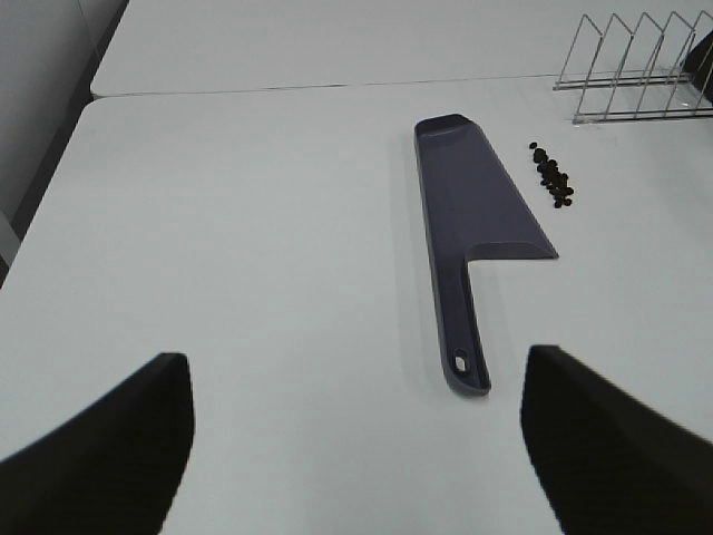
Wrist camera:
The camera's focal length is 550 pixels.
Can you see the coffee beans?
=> Yep
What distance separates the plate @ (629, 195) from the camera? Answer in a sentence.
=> I don't see any plate in this image.
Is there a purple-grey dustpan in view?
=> Yep
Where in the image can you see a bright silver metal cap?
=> The camera can't see the bright silver metal cap from here.
